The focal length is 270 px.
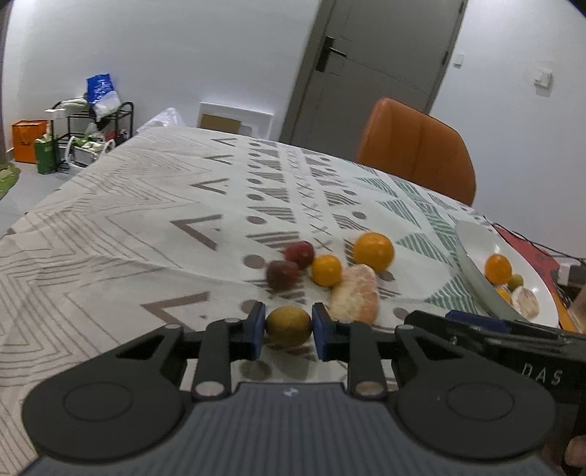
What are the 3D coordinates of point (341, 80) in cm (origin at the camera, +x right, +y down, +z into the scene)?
(30.1, -96.4, 137.1)

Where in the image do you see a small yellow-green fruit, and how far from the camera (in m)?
(288, 326), 0.130 m

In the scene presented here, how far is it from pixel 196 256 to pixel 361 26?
1.661 m

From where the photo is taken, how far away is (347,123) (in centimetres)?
153.4

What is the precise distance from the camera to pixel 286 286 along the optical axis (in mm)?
192

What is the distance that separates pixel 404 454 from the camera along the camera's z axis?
0.037 m

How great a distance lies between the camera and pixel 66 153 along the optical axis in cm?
111.5

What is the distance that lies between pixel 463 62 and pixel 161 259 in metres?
1.816

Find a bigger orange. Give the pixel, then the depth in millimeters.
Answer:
(373,252), 226 millimeters

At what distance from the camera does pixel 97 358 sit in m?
0.061

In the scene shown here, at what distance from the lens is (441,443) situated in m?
0.037

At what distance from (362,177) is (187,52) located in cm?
146.5

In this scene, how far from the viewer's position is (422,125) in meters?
0.717

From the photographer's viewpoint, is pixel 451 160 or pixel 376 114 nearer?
pixel 376 114

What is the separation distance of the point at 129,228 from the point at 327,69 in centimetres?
155.4

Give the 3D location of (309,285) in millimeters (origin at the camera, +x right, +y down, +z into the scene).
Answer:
(15, 31, 209)

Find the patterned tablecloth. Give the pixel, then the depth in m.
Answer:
(110,227), 0.189 m

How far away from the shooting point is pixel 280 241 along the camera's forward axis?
23.2cm

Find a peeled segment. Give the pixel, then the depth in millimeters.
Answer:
(355, 293), 194 millimeters

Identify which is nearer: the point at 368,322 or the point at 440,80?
the point at 368,322

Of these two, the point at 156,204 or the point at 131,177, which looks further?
the point at 131,177
